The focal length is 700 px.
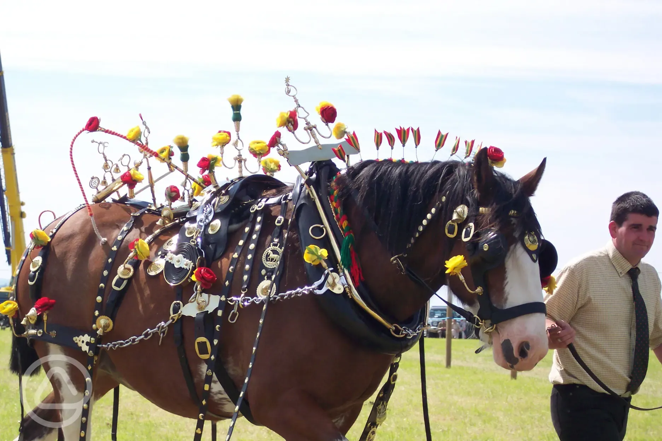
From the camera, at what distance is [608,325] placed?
369cm

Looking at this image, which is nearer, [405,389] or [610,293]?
[610,293]

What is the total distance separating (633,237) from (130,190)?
9.45 feet

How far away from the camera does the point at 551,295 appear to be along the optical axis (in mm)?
3725

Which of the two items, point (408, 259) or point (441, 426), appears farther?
point (441, 426)

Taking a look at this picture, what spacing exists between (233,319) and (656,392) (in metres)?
8.39

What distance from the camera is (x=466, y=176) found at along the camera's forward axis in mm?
2852

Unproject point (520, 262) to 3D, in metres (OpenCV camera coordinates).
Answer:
(0.71, 0.16, 2.64)

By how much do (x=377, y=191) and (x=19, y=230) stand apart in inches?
398

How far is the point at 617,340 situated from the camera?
368 centimetres

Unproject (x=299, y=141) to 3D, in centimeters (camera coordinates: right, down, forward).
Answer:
(-15, -38, 336)

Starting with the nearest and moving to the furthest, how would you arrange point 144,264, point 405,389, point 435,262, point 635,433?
point 435,262
point 144,264
point 635,433
point 405,389

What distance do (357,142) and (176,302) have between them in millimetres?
1119

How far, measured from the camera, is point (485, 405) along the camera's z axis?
789 cm

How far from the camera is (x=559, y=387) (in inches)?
149

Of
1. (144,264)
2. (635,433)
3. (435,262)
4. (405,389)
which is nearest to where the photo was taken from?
(435,262)

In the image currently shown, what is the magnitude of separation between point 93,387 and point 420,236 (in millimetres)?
2099

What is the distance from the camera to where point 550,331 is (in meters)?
3.51

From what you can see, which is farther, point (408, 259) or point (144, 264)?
point (144, 264)

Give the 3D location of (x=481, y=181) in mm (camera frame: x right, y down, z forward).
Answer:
(583, -153, 2732)

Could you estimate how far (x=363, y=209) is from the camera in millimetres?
3051

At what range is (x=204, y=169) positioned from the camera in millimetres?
3799

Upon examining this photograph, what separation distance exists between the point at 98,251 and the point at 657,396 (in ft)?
26.3
